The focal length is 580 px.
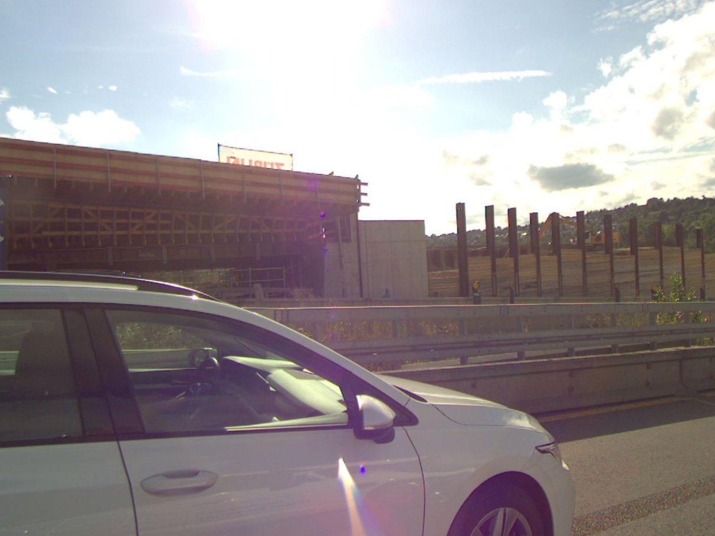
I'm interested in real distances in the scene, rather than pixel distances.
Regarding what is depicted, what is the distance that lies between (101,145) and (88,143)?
1.43ft

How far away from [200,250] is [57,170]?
705 cm

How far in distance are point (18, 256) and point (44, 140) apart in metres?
7.21

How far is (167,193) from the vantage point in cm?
2251

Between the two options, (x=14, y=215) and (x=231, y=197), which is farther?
(x=231, y=197)

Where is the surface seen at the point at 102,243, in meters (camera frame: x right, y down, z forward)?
(-10.37, -0.95, 22.96)

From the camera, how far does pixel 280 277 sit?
31.2 m

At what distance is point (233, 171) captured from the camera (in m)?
23.9

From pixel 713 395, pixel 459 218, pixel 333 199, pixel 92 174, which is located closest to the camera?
pixel 713 395

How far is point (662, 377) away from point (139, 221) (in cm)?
2312

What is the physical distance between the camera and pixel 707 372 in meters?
8.63

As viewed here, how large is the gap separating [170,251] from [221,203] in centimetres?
312

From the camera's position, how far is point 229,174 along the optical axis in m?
23.7

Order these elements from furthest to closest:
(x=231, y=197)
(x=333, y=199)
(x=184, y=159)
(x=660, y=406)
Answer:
(x=333, y=199) > (x=231, y=197) > (x=184, y=159) > (x=660, y=406)

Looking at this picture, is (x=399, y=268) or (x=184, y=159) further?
(x=399, y=268)

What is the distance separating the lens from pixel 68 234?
24487 millimetres

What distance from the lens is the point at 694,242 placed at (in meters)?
46.8

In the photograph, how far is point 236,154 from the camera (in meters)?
24.1

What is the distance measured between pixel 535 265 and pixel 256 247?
17.7m

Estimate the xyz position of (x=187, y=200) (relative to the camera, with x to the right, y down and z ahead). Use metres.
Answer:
(-7.22, -2.75, 24.21)

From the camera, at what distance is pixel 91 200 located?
22402 millimetres

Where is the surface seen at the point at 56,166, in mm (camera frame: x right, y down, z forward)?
(-10606, -3439, 19980)

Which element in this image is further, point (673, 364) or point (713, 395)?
point (673, 364)
